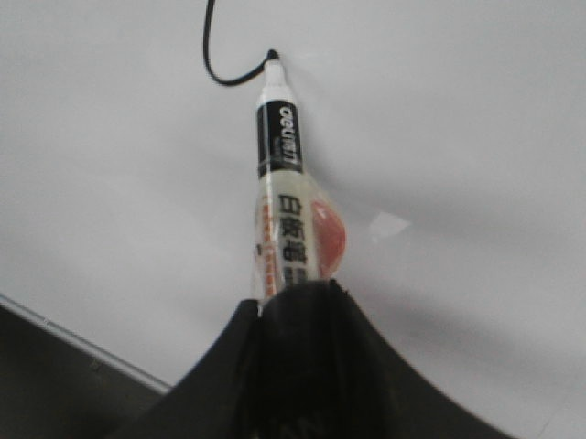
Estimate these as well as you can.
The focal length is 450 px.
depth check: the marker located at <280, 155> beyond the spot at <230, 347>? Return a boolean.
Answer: true
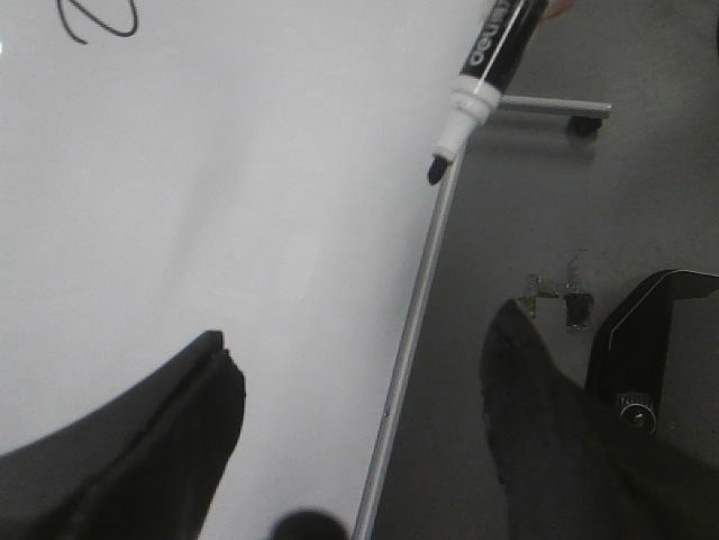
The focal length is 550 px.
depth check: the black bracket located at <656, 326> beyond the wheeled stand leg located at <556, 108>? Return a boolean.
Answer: false
